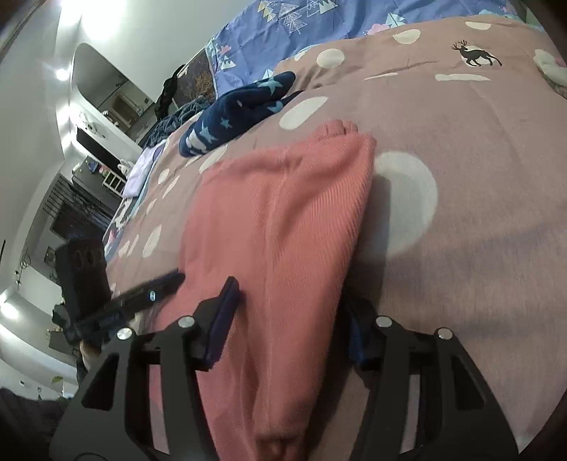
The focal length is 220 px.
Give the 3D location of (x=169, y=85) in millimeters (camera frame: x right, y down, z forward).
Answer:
(-778, -938, 1096)

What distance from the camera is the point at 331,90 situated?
0.244 m

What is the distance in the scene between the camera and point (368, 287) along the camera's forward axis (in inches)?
3.69

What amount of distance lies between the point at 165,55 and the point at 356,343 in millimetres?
1907

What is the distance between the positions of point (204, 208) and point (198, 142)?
0.349m

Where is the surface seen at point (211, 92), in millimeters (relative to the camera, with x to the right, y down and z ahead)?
(-419, -759, 1038)

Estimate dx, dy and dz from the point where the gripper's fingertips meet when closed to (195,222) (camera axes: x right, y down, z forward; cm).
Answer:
(-9.2, -3.8, 7.9)

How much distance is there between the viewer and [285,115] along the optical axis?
262mm

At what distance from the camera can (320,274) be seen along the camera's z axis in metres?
0.089

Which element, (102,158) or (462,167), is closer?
(462,167)

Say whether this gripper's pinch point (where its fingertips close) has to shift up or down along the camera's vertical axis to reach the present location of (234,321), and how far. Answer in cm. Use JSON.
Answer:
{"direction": "down", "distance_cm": 2.1}

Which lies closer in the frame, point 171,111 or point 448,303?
point 448,303

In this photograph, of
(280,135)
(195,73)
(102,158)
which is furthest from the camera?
(102,158)

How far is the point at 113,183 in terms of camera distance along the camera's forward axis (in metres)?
3.476

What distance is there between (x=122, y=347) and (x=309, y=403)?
78 millimetres

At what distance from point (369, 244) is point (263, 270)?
0.191 ft

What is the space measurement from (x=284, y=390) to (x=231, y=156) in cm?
29.3

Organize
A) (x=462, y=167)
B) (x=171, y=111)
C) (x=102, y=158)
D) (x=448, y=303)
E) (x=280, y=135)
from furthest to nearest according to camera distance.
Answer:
(x=102, y=158) → (x=171, y=111) → (x=280, y=135) → (x=462, y=167) → (x=448, y=303)

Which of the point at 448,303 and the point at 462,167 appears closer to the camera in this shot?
the point at 448,303

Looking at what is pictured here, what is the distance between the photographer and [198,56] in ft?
3.061

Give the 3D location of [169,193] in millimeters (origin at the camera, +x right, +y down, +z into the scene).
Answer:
(-266, -72, 452)

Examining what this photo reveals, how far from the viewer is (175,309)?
0.162 m

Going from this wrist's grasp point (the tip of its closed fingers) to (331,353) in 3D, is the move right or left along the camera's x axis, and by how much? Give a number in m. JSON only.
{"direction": "right", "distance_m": 0.021}

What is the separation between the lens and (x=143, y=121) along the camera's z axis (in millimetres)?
3065

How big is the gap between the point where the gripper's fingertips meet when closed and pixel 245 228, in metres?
0.049

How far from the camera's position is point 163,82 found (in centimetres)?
132.6

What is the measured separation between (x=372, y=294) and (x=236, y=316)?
0.077 meters
